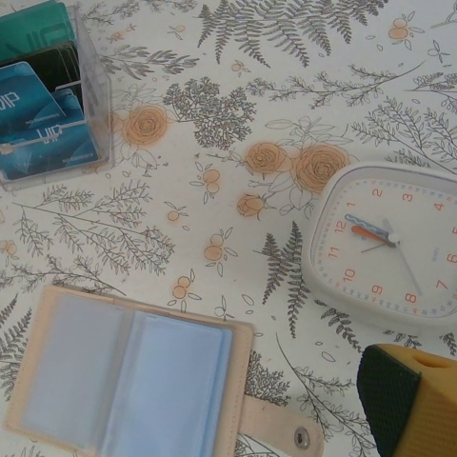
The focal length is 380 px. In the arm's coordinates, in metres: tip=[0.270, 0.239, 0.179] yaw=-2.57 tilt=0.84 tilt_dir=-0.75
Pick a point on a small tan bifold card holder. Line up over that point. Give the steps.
Small tan bifold card holder: at (125, 378)
Going straight down, the gripper lands at: (242, 364)
Error right in the image ≈ -0.078 m
Error up in the image ≈ -0.009 m
Image right, in the arm's axes = (cos(yaw), sin(yaw)) = (cos(-2.57), sin(-2.57)) = (-0.841, -0.541)
Image up, in the arm's axes = (-sin(yaw), cos(yaw)) = (0.541, -0.841)
Move = error right · image right + error up · image up = -0.078 · (-0.841, -0.541) + (-0.009) · (0.541, -0.841) = (0.061, 0.050) m
New position = tip + move = (0.270, 0.239) + (0.061, 0.050) = (0.331, 0.289) m
Distance to move = √(0.061² + 0.050²) = 0.079 m
Lined up already (within 0.02 m)? 0.079 ≥ 0.02, so no
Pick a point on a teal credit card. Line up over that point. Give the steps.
Teal credit card: at (31, 29)
Going straight down, the gripper lands at: (242, 364)
Error right in the image ≈ -0.145 m
Error up in the image ≈ 0.255 m
Image right, in the arm's axes = (cos(yaw), sin(yaw)) = (cos(-2.57), sin(-2.57)) = (-0.841, -0.541)
Image up, in the arm's axes = (-sin(yaw), cos(yaw)) = (0.541, -0.841)
Move = error right · image right + error up · image up = -0.145 · (-0.841, -0.541) + 0.255 · (0.541, -0.841) = (0.260, -0.136) m
New position = tip + move = (0.270, 0.239) + (0.260, -0.136) = (0.530, 0.103) m
Distance to move = √(0.260² + (-0.136)²) = 0.293 m
Lined up already (within 0.02 m)? 0.293 ≥ 0.02, so no
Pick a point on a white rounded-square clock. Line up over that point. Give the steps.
White rounded-square clock: at (388, 256)
Going straight down, the gripper lands at: (242, 364)
Error right in the image ≈ 0.088 m
Error up in the image ≈ 0.056 m
Image right, in the arm's axes = (cos(yaw), sin(yaw)) = (cos(-2.57), sin(-2.57)) = (-0.841, -0.541)
Image up, in the arm's axes = (-sin(yaw), cos(yaw)) = (0.541, -0.841)
Move = error right · image right + error up · image up = 0.088 · (-0.841, -0.541) + 0.056 · (0.541, -0.841) = (-0.044, -0.095) m
New position = tip + move = (0.270, 0.239) + (-0.044, -0.095) = (0.226, 0.144) m
Distance to move = √((-0.044)² + (-0.095)²) = 0.105 m
Lined up already (within 0.02 m)? 0.105 ≥ 0.02, so no
